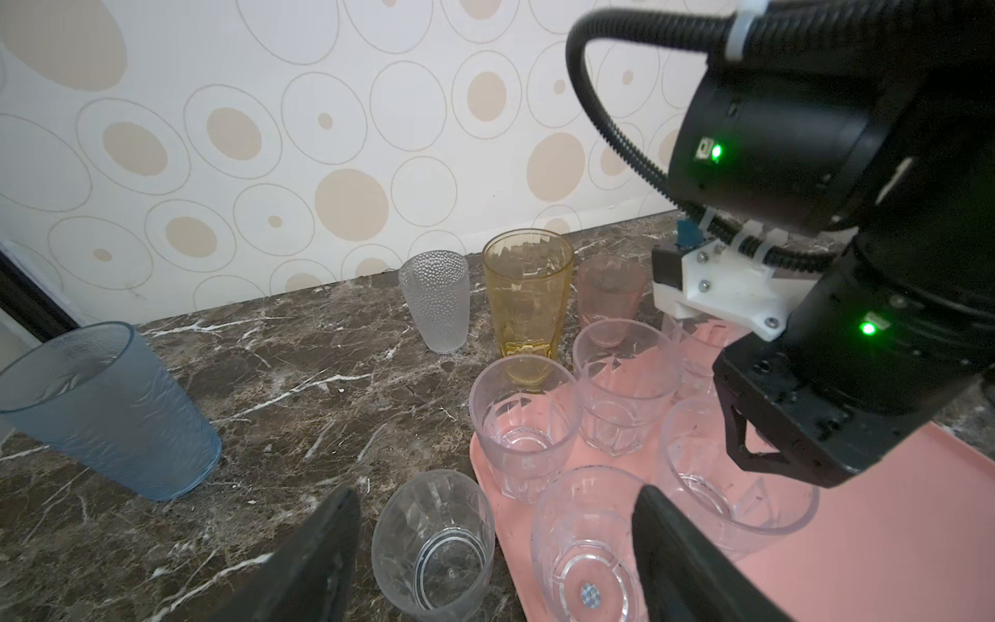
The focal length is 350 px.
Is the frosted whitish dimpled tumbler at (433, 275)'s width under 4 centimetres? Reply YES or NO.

NO

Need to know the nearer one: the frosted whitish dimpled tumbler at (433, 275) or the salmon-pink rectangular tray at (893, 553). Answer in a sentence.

The nearer one is the salmon-pink rectangular tray.

